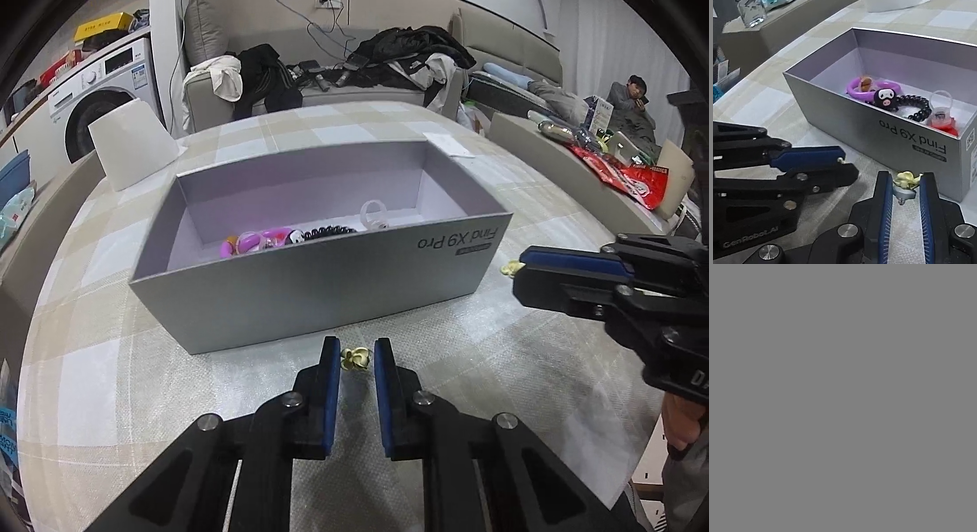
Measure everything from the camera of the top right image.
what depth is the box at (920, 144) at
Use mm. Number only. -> 146
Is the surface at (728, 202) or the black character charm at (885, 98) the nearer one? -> surface at (728, 202)
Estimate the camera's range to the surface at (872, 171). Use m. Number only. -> 0.203
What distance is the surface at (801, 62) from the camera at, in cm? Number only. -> 24.5
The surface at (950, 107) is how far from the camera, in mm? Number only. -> 223
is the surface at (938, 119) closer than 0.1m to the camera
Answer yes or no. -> no
